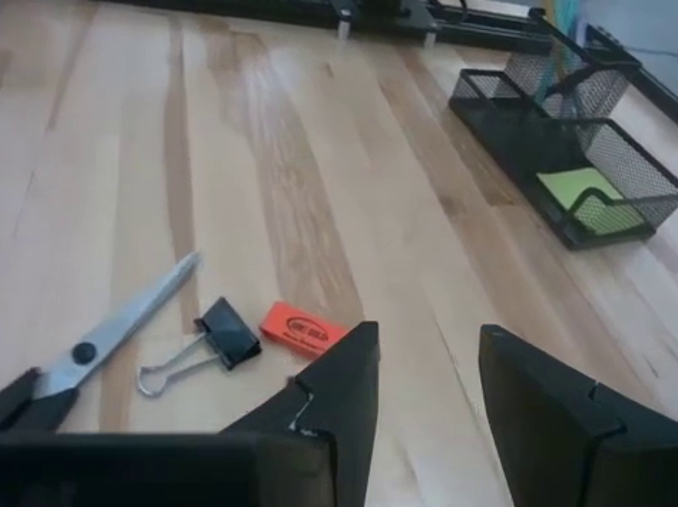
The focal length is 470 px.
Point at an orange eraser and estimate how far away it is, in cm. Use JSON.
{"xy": [294, 328], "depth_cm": 24.6}
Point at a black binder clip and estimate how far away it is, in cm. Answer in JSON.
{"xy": [228, 335], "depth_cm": 23.1}
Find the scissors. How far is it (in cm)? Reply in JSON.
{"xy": [30, 407], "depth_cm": 18.9}
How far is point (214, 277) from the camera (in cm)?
26.3
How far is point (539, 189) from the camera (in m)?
0.394
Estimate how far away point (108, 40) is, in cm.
39.1
